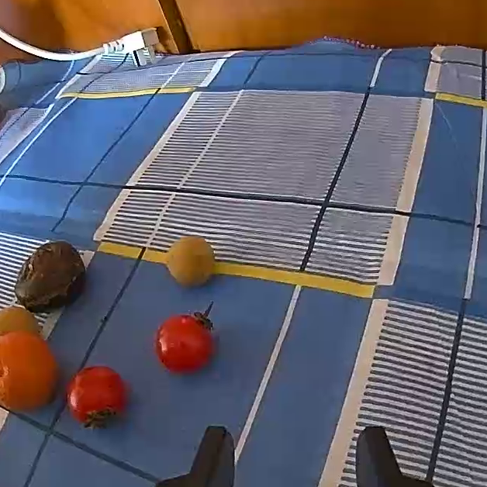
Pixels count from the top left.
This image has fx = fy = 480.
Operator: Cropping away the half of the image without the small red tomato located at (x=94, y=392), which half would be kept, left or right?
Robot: left
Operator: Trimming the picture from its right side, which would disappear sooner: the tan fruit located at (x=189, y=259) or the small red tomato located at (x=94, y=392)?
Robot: the tan fruit
